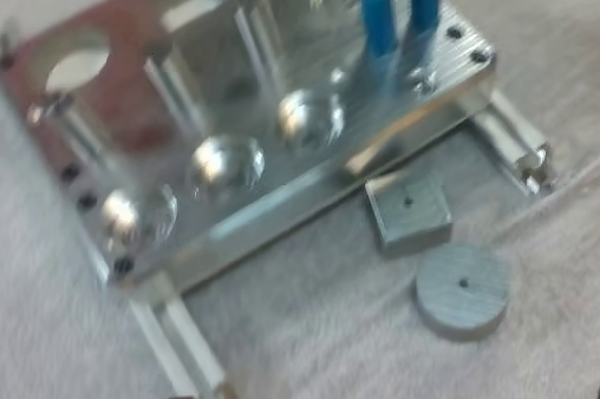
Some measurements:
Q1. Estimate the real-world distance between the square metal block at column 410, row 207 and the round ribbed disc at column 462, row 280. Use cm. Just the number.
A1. 5.1

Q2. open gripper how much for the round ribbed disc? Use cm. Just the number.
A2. 4.7

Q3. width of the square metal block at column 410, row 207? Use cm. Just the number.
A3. 4.1

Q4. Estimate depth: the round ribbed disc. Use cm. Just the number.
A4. 37.5

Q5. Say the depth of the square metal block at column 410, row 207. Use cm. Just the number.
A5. 39.5

